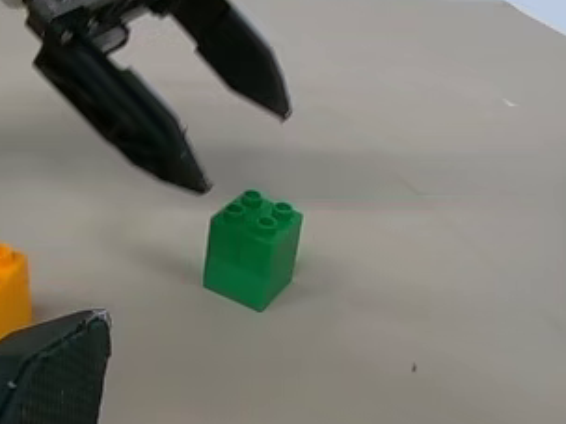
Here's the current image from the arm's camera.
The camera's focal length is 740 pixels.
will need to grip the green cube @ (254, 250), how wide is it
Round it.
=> 4 cm
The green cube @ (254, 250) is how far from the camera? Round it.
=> 30 cm
